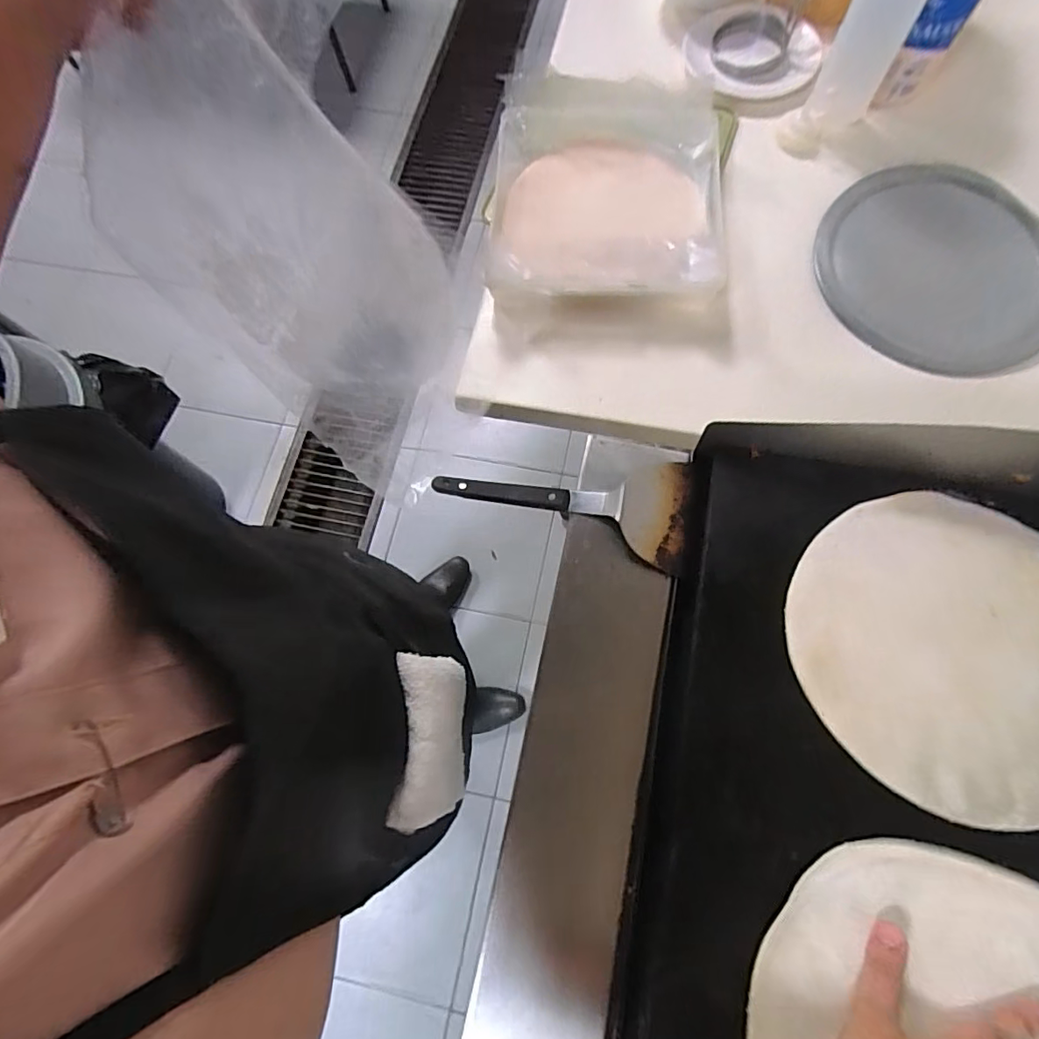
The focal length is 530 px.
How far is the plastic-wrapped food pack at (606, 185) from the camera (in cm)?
69.5
